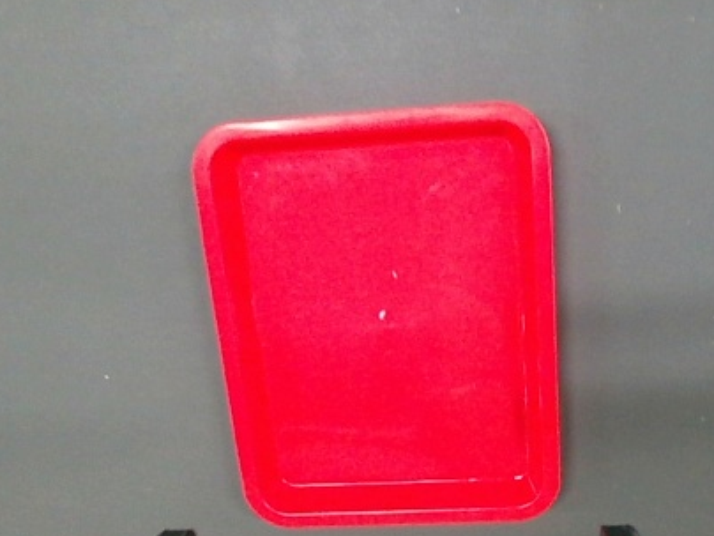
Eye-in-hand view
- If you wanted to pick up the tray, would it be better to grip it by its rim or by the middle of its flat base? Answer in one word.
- Rim
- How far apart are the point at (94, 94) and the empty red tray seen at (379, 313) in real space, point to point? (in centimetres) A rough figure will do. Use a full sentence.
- Measured in 3D, the distance from the point at (94, 94) to the empty red tray seen at (379, 313) is 28 centimetres.
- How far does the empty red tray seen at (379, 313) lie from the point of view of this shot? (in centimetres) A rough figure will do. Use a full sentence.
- The empty red tray seen at (379, 313) sits 56 centimetres from the camera.
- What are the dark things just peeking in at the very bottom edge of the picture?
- Probably the gripper's fingertips
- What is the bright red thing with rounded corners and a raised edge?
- A shallow tray
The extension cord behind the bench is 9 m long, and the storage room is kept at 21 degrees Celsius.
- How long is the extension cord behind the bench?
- 9 m
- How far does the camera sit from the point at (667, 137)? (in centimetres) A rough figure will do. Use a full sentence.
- The camera's distance to the point at (667, 137) comes out to 49 centimetres.
